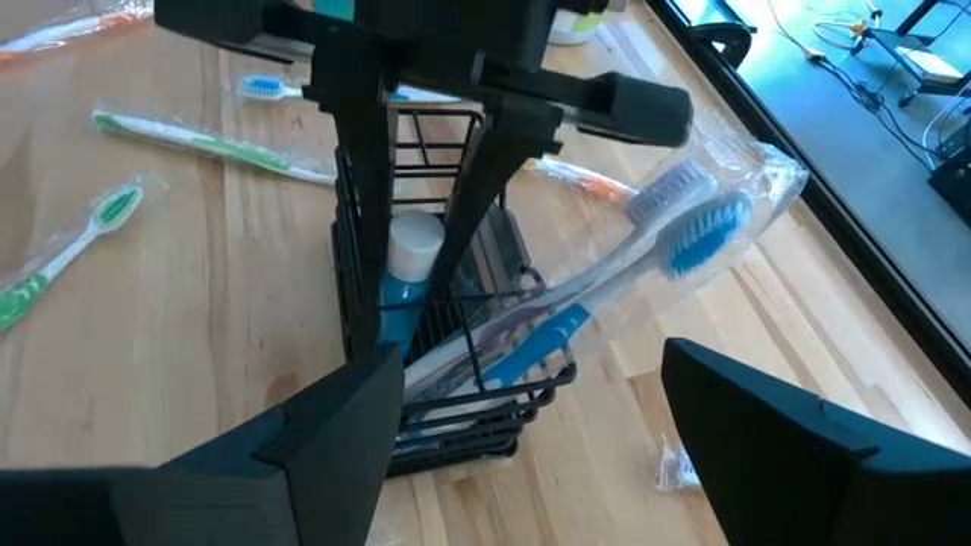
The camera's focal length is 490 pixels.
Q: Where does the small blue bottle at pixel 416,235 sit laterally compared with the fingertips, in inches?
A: 1.6 in left
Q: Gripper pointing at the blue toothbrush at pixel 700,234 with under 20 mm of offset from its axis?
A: No
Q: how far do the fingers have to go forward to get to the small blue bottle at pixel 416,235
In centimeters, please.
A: 8.9 cm
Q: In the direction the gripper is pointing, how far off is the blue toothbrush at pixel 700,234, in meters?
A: 0.037 m
